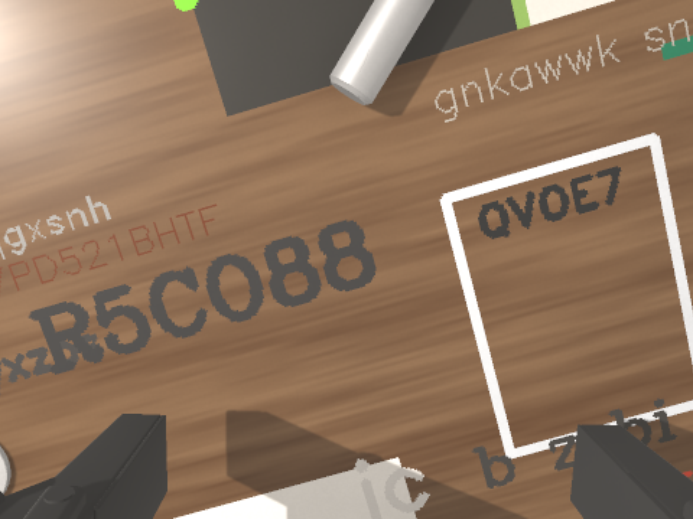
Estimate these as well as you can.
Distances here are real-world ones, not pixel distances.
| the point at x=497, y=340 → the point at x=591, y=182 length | 5 centimeters |
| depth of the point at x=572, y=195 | 15 centimeters |
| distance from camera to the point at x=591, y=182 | 15 centimeters |
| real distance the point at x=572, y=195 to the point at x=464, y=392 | 6 centimeters |
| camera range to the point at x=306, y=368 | 15 centimeters |
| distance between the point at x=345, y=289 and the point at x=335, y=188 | 3 centimeters |
